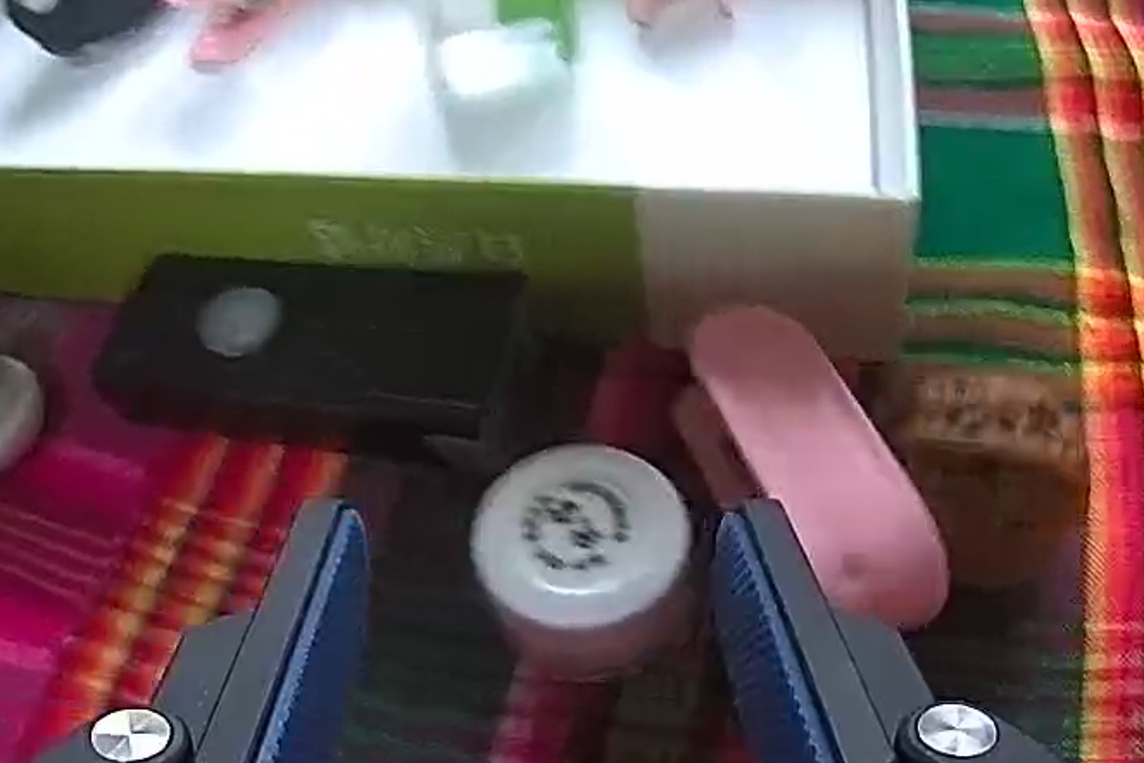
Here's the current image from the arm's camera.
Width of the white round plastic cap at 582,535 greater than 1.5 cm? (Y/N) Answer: Y.
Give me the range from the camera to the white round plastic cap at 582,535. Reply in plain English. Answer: The camera is separated from the white round plastic cap at 582,535 by 12.7 cm.
